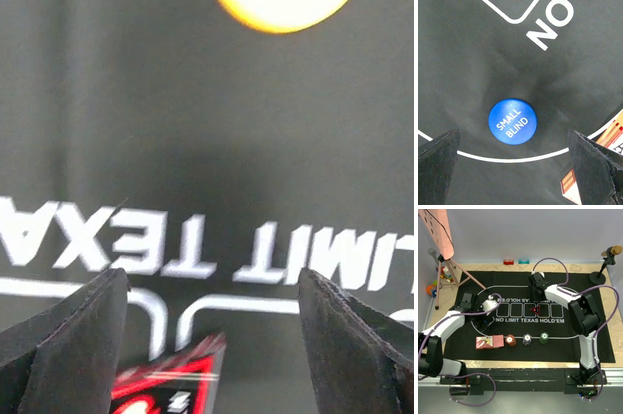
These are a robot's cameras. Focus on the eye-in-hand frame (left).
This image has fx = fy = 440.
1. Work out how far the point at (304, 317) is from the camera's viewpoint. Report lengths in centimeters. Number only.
14.0
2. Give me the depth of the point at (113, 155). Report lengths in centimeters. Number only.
15.5
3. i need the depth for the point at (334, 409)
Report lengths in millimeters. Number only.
105
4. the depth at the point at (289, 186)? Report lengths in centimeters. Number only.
16.1
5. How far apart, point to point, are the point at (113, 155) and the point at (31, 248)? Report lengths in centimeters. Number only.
4.6
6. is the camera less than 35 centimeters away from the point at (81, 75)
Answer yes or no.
Yes.
